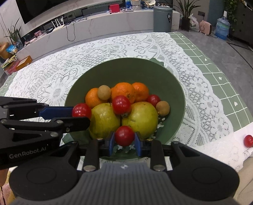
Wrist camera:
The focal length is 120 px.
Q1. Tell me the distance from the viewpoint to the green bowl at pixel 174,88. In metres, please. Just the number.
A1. 0.192

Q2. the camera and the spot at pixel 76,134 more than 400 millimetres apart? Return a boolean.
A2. False

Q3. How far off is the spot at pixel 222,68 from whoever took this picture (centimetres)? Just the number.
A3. 91.2

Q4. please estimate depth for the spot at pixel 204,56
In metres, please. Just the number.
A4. 0.351

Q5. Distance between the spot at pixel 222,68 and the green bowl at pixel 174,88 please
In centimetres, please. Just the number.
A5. 127.5

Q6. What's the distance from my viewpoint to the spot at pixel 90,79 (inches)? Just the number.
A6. 9.1

